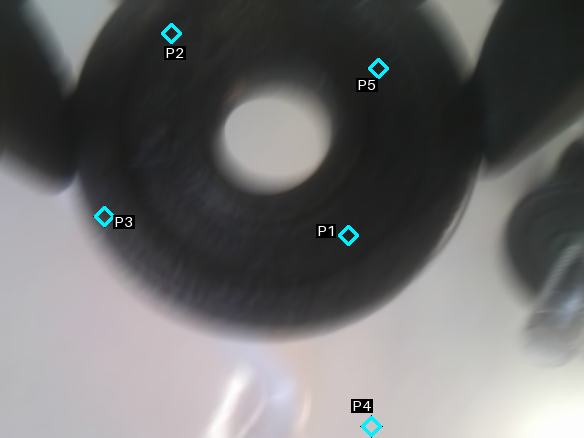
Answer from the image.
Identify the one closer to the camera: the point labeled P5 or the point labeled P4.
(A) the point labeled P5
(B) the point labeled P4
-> (A)
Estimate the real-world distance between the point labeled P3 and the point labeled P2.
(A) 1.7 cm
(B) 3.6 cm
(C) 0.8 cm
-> (B)
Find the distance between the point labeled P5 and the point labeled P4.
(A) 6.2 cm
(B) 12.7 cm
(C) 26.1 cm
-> (C)
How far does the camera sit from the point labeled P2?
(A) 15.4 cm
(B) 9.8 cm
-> (B)
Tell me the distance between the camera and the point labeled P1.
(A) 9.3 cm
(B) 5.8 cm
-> (A)
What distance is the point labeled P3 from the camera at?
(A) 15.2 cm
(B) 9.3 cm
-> (B)
